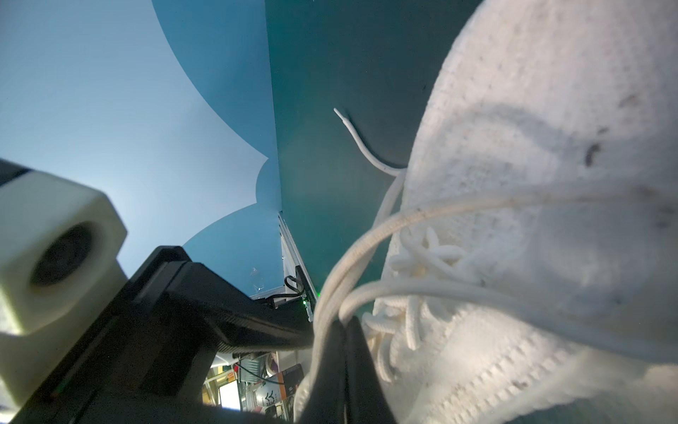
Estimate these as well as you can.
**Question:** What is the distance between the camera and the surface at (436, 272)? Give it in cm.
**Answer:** ~8.5cm.

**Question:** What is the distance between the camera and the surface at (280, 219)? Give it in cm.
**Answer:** ~71.1cm.

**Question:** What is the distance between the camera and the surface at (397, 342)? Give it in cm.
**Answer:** ~9.4cm.

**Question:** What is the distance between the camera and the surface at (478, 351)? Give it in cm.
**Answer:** ~8.2cm.

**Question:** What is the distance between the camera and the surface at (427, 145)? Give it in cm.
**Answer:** ~9.2cm.

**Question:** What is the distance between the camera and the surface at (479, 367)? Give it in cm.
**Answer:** ~8.4cm.

